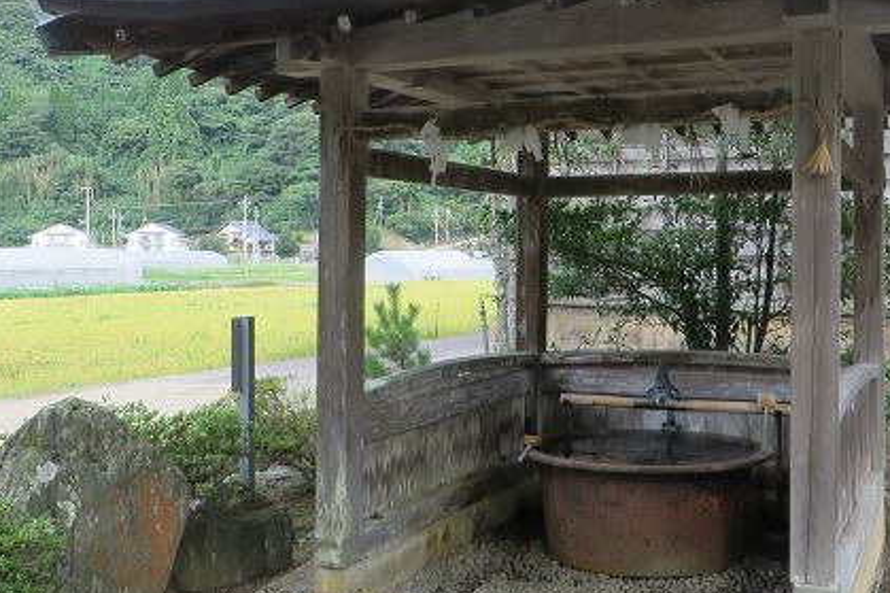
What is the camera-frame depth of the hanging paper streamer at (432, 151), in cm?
554.3
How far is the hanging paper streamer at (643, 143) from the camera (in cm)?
608.2
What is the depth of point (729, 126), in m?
5.738
